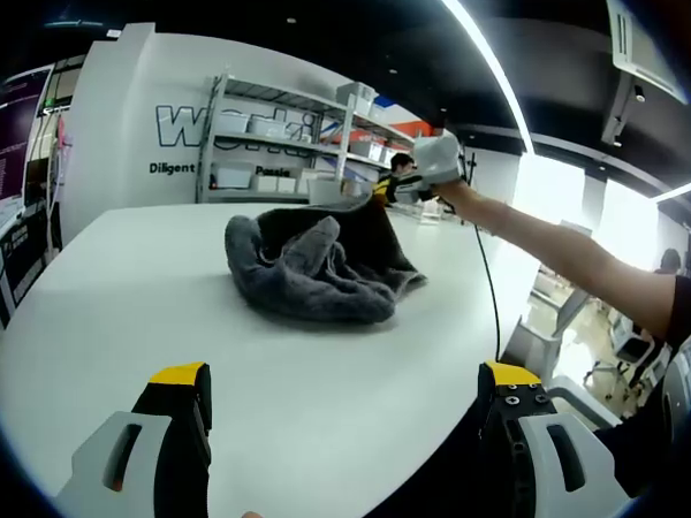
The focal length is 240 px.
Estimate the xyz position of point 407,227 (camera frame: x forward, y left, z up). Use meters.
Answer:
(1.155, -0.299, 0.154)

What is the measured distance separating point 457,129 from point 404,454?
6.23 m

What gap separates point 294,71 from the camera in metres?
2.48

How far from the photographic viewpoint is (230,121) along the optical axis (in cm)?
197.9

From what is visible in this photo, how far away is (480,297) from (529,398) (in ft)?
1.42

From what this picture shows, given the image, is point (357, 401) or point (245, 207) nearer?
point (357, 401)

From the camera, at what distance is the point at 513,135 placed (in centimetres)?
397.9

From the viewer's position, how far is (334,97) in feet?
9.94

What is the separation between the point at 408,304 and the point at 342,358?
0.18 m

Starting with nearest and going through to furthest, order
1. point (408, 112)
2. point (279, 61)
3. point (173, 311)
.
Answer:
point (173, 311) < point (279, 61) < point (408, 112)

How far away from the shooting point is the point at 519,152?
4.28 m

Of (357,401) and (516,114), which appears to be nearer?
(357,401)

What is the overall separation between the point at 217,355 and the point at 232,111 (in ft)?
9.61

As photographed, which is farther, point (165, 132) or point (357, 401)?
point (165, 132)

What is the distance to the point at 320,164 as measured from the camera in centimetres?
322.8

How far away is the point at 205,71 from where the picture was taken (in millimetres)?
1769

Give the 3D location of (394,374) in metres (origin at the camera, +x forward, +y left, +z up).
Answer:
(0.220, -0.049, -0.114)

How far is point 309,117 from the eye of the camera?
2.90m

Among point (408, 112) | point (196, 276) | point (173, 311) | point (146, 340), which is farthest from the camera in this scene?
point (408, 112)

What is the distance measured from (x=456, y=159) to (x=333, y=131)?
3312mm

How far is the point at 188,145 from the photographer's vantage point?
201.9cm

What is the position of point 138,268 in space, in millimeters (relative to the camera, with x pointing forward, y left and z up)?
(308, 354, -16)

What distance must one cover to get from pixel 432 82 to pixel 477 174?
327.6cm
